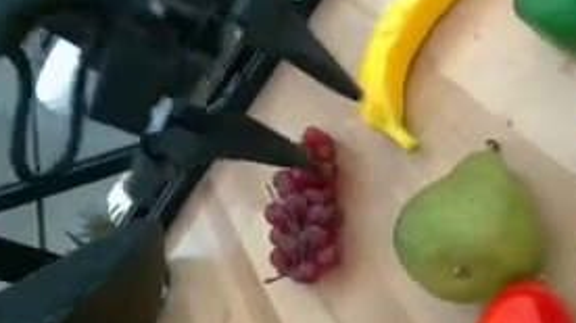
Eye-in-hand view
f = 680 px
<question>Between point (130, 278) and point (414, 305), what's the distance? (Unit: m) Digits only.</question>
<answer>0.383</answer>
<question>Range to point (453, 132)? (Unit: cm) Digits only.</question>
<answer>47.6</answer>
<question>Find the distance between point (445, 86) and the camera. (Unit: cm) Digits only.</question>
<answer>50.0</answer>
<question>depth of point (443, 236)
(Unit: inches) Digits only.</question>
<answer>14.4</answer>
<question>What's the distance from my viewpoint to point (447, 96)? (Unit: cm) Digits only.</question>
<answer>49.4</answer>
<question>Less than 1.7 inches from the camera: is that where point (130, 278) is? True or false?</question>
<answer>False</answer>
